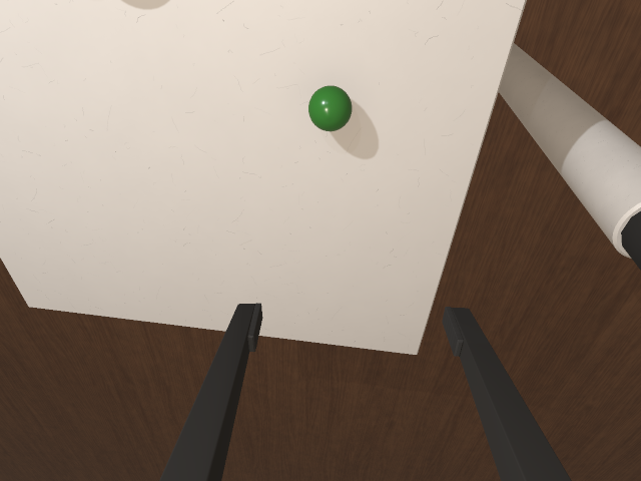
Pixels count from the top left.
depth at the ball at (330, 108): 37.4 cm
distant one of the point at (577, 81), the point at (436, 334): The point at (436, 334)
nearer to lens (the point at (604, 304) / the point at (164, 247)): The point at (164, 247)
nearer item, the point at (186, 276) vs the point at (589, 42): The point at (186, 276)
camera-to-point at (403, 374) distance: 214.0 cm
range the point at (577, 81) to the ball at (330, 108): 116.4 cm
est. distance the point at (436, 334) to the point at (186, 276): 157.9 cm
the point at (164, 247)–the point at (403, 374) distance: 185.0 cm
